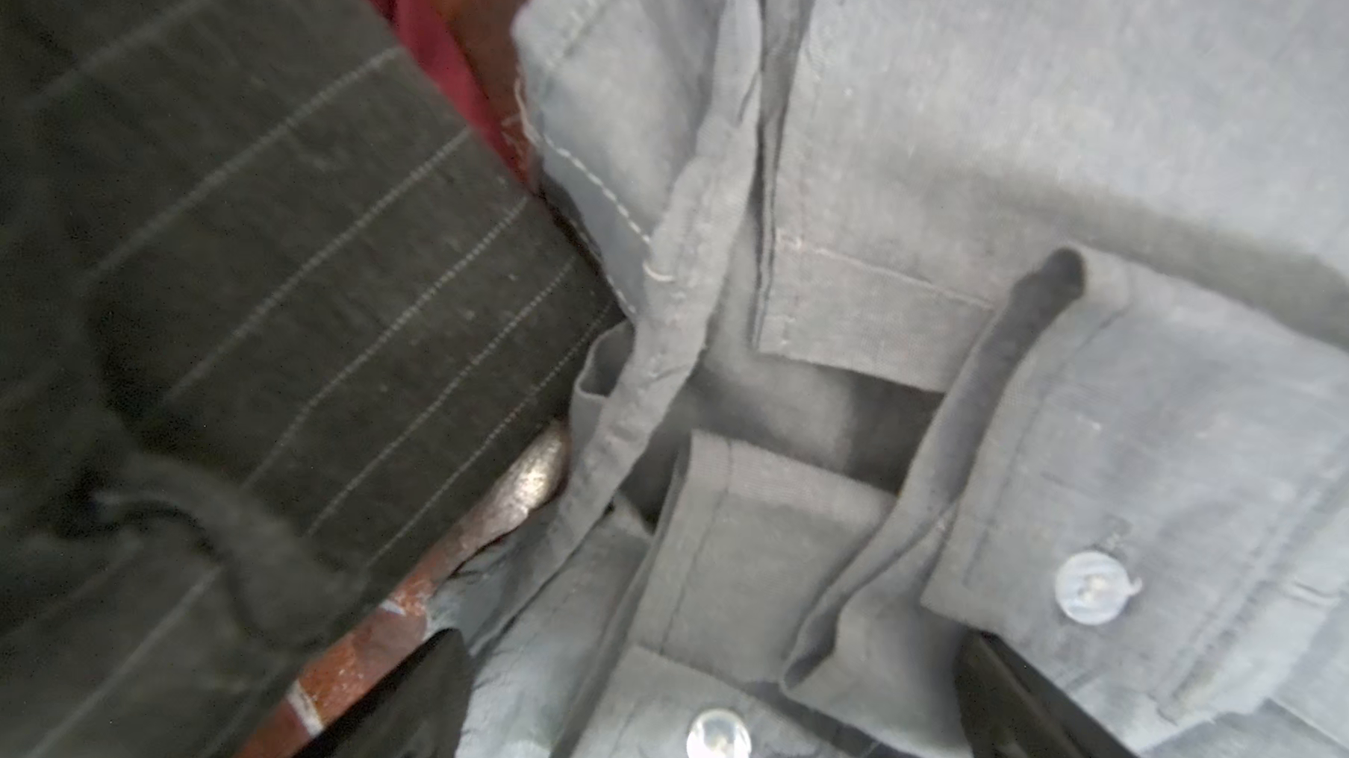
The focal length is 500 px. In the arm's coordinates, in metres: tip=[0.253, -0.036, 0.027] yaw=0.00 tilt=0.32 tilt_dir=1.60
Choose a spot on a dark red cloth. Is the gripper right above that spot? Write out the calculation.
Dark red cloth: pixel (445, 60)
Spot straight below the gripper: (709, 665)
Error right in the picture ≈ -0.049 m
Error up in the picture ≈ 0.104 m
Picture right, in the arm's axes = (cos(yaw), sin(yaw)) = (cos(0.00), sin(0.00)) = (1.000, 0.000)
Picture up, in the arm's axes = (-sin(yaw), cos(yaw)) = (0.000, 1.000)
Move = error right · picture right + error up · picture up = -0.049 · (1.000, 0.000) + 0.104 · (0.000, 1.000) = (-0.049, 0.104) m
Target = tip + move = (0.253, -0.036) + (-0.049, 0.104) = (0.204, 0.068) m
Distance to move = √((-0.049)² + 0.104²) = 0.115 m
Lined up (within 0.02 m)? 0.115 ≥ 0.02, so no
